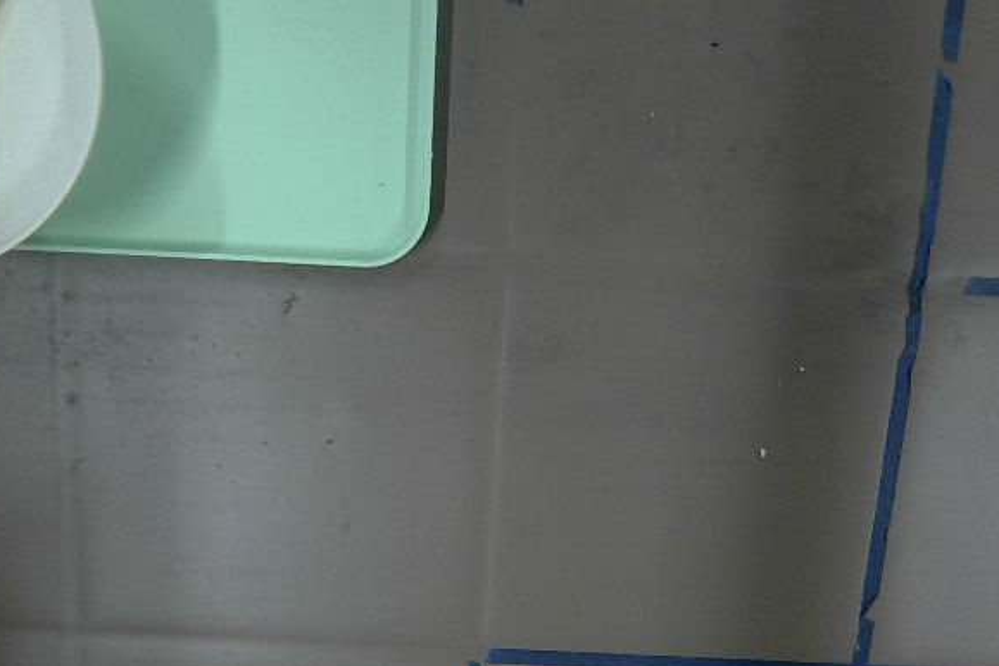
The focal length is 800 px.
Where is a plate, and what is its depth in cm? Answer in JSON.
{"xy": [38, 43], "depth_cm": 42.2}
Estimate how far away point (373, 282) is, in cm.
44.7
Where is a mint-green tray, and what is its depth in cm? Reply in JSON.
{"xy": [264, 130], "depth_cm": 43.0}
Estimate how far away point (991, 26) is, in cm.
42.3
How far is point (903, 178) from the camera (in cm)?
43.8
